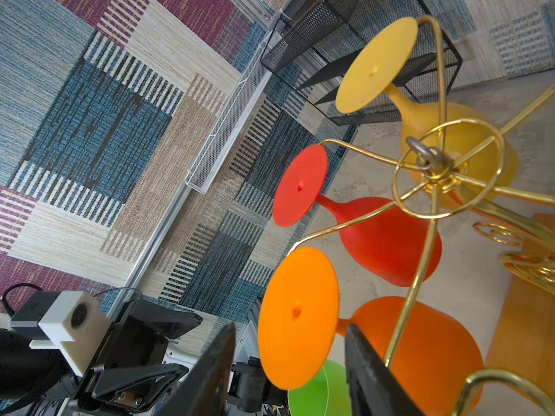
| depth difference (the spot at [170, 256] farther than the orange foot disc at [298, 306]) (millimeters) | 580 |
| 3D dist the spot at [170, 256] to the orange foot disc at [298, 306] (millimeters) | 674 |
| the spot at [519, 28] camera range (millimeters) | 373 |
